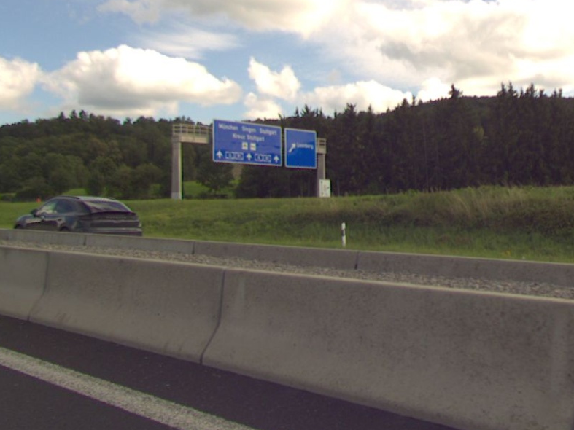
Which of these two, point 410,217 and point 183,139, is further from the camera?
point 183,139

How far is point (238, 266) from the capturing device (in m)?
9.55

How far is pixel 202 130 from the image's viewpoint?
70.8m

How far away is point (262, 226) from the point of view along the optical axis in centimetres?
3785

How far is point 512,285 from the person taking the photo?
21.9ft

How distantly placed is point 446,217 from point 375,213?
3.90 meters

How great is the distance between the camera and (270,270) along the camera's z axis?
884 cm

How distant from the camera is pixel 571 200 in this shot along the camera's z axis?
26.7m

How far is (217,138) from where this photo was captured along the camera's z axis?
71693mm

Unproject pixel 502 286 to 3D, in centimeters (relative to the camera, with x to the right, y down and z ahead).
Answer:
(206, 67, 677)

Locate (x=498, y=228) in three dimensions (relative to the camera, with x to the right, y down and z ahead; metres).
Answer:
(8.09, 0.53, 27.04)

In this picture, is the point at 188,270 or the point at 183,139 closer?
the point at 188,270

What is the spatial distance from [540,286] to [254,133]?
6921cm

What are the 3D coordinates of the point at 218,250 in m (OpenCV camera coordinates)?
(-0.96, 0.50, 11.05)

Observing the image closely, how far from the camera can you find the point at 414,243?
28.7 m

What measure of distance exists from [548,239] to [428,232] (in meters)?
5.54

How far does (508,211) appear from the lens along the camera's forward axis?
27484 mm

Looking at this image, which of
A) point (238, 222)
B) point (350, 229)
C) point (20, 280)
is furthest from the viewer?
point (238, 222)

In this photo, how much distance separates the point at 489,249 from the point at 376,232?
6.50 metres

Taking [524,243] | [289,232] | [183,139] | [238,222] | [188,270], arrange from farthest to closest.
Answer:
[183,139] > [238,222] > [289,232] > [524,243] > [188,270]

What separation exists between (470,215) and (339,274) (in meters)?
21.3

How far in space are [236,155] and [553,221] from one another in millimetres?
50479

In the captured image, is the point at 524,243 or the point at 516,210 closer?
the point at 524,243
